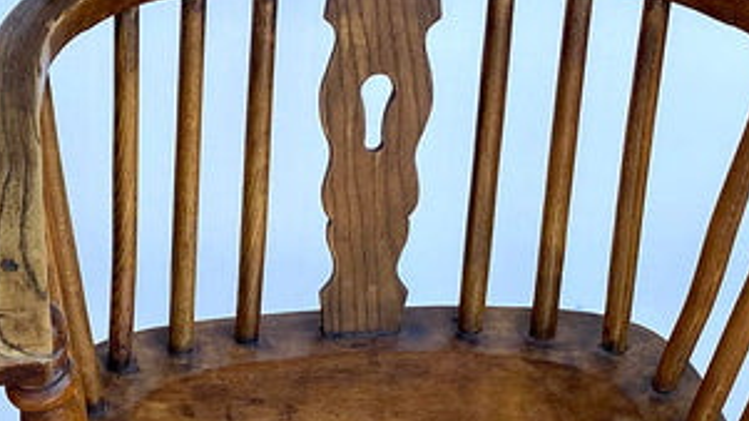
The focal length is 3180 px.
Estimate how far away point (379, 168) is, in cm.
214.1
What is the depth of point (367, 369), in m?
2.189
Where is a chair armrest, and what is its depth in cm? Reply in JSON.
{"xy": [13, 210], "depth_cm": 181.5}
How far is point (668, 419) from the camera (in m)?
2.164
